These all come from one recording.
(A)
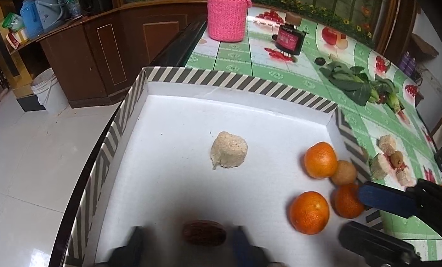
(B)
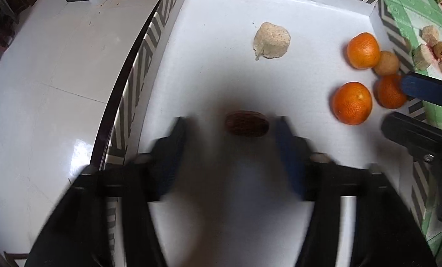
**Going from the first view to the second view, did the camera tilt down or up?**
Down

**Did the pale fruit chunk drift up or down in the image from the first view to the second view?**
Up

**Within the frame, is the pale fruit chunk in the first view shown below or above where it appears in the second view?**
Below

